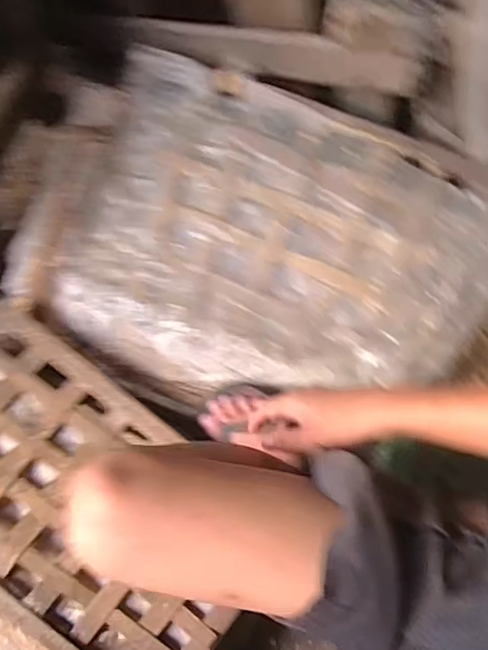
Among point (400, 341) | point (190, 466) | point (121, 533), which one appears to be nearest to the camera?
point (121, 533)

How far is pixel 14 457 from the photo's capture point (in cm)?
72.4

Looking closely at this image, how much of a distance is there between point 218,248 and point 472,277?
340 mm

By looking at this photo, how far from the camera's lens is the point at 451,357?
726 millimetres

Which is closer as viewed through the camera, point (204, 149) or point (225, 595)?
point (225, 595)

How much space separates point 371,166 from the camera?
75.4 centimetres

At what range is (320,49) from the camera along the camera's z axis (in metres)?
0.75

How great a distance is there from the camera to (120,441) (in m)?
0.71

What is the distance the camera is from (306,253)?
2.520 feet

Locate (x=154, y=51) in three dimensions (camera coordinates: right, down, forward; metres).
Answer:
(-0.107, -0.318, 0.798)

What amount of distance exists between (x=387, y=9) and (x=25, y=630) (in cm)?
83.1

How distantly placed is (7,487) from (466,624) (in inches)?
24.73

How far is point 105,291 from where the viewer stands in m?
0.78

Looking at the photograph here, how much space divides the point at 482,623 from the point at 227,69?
708 millimetres

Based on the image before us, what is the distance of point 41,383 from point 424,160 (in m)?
0.58

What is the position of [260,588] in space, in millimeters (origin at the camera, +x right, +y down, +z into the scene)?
(11, 184, 342)

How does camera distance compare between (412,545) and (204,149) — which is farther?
(204,149)

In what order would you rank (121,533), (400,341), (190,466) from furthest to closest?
(400,341) → (190,466) → (121,533)

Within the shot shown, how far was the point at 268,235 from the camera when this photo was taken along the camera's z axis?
2.541 ft

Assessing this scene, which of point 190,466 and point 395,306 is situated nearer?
point 190,466

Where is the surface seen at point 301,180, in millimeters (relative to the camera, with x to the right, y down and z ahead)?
(79, -170, 770)

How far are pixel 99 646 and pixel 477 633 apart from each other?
21.43 inches

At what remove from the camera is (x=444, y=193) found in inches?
29.22
